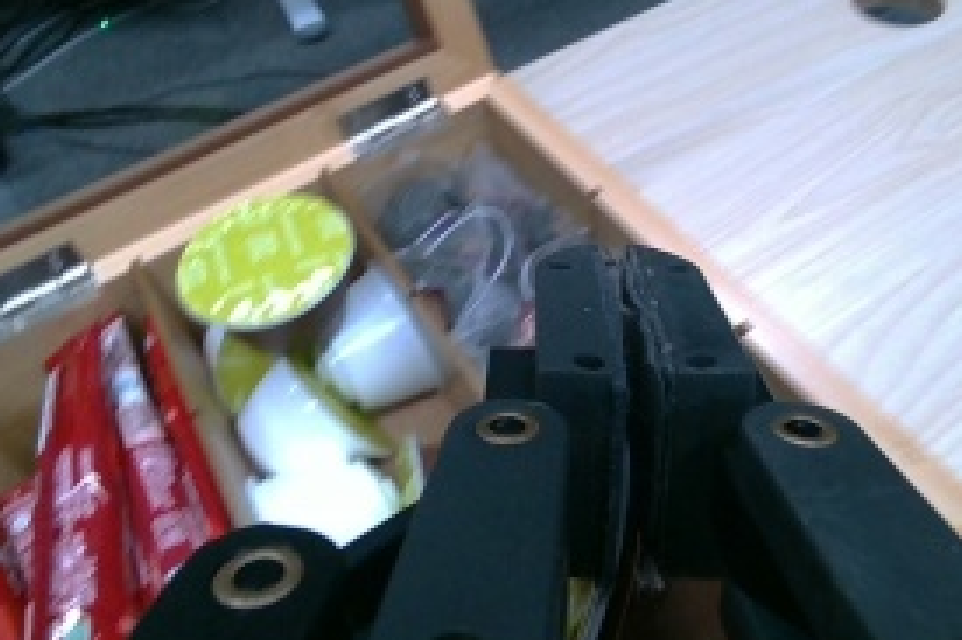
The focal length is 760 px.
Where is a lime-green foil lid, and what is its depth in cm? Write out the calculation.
Pixel: (264, 264)
Opposite edges: (185, 309), (346, 217)
Size in pixels = sqrt((346 - 185)^2 + (309 - 217)^2) = 185 px
Actual size ≈ 5.4 cm
Depth = focal length * actual size / size in pixels = 760 * 5.4 / 185 = 22.2 cm
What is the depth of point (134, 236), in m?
0.258
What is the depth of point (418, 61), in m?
0.293
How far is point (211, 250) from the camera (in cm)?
23.2
